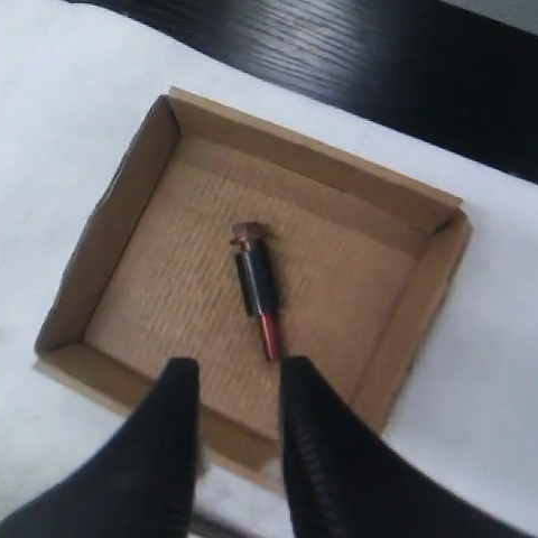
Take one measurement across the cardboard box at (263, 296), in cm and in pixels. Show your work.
True size ~ 16.5 cm
Opposite edges: (91, 216), (409, 364)
Size in pixels = sqrt((409 - 91)**2 + (364 - 216)**2) = 351 px
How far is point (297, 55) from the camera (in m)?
0.303
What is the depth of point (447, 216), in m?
0.257
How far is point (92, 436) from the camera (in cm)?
29.7
